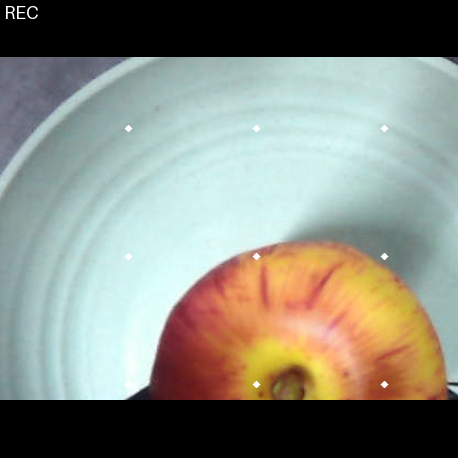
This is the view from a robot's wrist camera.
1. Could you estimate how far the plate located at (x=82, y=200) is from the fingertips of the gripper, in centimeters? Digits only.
9.1
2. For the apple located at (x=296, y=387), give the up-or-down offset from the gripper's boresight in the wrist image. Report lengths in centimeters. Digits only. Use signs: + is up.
+1.9
